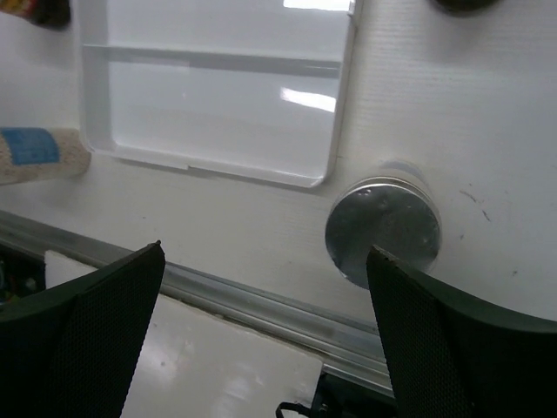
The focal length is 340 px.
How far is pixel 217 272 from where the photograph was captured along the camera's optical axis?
1.289ft

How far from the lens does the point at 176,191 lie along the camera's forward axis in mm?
387

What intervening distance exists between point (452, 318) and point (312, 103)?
0.867 ft

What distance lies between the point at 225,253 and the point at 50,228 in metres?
0.281

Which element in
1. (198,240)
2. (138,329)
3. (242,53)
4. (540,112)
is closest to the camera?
(138,329)

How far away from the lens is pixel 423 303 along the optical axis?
9.2cm

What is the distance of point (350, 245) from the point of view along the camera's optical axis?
174mm

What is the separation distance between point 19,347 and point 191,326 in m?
0.370

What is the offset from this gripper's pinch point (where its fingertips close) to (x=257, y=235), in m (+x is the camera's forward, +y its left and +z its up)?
(0.215, 0.017, -0.006)

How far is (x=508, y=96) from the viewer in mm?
260

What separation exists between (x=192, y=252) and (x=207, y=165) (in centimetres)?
10.8

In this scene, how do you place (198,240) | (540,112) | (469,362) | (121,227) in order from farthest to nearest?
(121,227) → (198,240) → (540,112) → (469,362)

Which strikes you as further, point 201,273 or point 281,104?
point 201,273

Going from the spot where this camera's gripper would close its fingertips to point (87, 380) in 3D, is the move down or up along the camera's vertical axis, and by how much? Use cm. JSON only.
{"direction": "down", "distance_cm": 2.9}

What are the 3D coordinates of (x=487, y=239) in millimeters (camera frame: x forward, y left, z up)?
(288, -178, -21)

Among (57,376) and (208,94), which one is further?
(208,94)

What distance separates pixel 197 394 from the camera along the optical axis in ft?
1.434

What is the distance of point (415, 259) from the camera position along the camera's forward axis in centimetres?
16.6

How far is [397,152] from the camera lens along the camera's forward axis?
0.298 meters

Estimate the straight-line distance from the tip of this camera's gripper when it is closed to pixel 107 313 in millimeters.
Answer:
67

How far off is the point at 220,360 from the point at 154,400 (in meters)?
0.144

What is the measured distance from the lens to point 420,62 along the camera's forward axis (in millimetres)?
276

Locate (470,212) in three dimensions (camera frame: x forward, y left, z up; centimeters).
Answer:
(28.8, -16.3, 0.2)

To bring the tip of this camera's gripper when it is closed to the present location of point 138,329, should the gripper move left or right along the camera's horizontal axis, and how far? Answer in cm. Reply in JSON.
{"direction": "left", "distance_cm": 4.5}

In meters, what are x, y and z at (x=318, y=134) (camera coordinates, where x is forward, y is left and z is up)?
(0.315, -0.037, 0.073)

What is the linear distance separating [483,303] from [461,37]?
0.835ft

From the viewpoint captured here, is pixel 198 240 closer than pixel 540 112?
No
